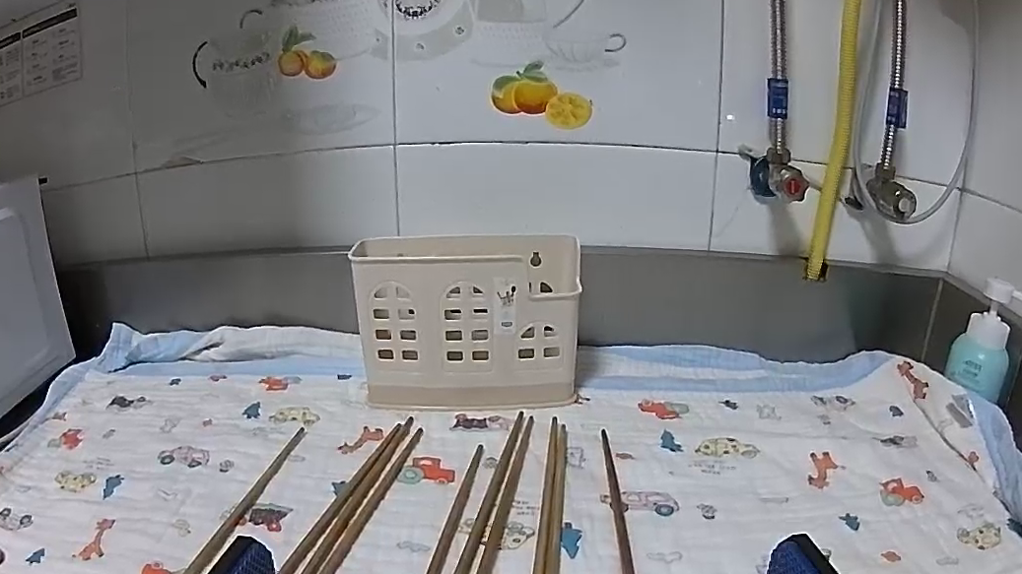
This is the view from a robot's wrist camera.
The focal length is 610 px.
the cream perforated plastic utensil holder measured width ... 19 centimeters
